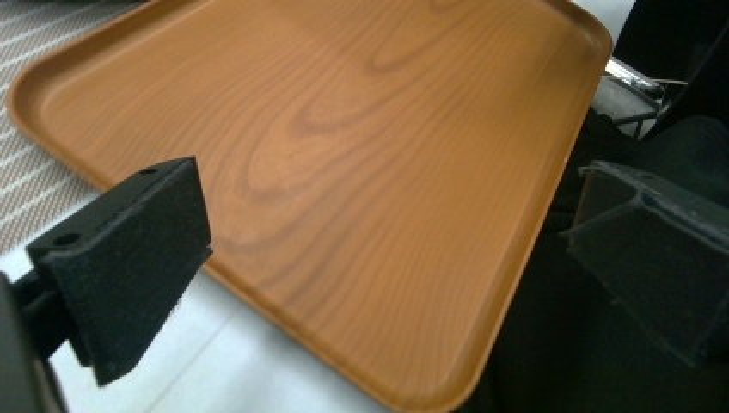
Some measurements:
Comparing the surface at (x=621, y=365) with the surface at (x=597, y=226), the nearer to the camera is the surface at (x=597, y=226).
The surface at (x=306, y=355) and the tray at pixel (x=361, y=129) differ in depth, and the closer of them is the surface at (x=306, y=355).
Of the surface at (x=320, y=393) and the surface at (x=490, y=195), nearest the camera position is the surface at (x=320, y=393).
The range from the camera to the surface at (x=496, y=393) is 0.23 metres.
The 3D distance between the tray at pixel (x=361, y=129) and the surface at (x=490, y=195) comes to 0.09 metres.
